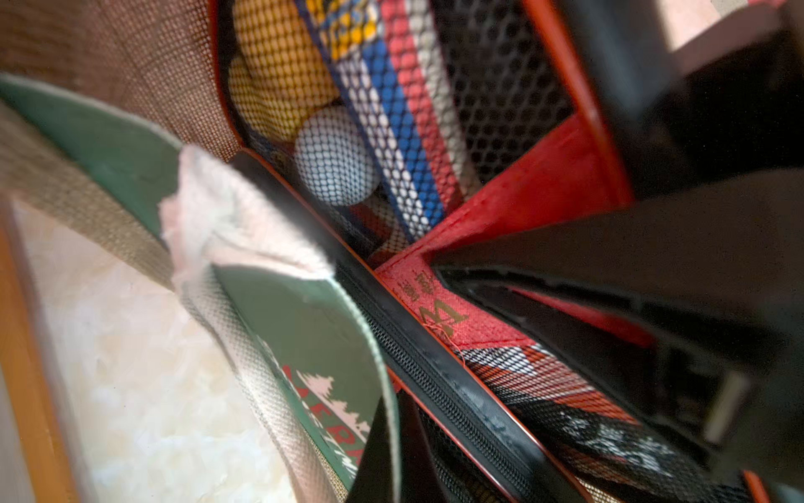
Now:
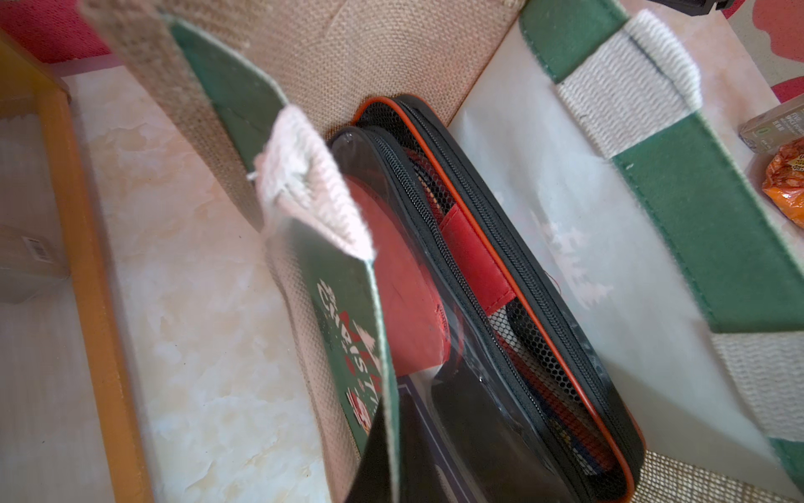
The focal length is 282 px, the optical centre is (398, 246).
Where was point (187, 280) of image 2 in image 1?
[123, 318]
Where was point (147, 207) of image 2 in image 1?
[75, 244]
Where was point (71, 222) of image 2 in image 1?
out of view
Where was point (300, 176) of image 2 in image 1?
moved
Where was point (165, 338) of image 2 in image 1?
[102, 381]
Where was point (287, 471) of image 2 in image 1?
out of view
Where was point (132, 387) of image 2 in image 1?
[69, 436]
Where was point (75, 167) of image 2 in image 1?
out of view
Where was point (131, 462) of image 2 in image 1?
out of view
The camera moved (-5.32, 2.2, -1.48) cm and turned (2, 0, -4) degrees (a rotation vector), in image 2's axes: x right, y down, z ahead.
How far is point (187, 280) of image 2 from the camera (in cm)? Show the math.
In image 1: (123, 318)
Lens distortion: small
Without the rotation = (123, 318) rotated by (-2, 0, 4) degrees = (116, 309)
Disparity in x = 116 - 187 = -71 px
Pixels from centre = 116 - 398 = -282 px
Depth = (focal length · move right - pixels from centre · move ahead) / disparity = (282 · (-5.32) - (-282) · (-1.48)) / (-71) = (-1500.24 - 417.36) / (-71) = -1917.6 / (-71) = 27.0 cm
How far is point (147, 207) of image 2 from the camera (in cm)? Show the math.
In image 1: (75, 244)
Lens distortion: small
Without the rotation = (75, 244) rotated by (-2, 0, 4) degrees = (76, 231)
Disparity in x = 76 - 147 = -71 px
Pixels from centre = 76 - 398 = -322 px
Depth = (focal length · move right - pixels from centre · move ahead) / disparity = (282 · (-5.32) - (-322) · (-1.48)) / (-71) = (-1500.24 - 476.56) / (-71) = -1976.8 / (-71) = 27.8 cm
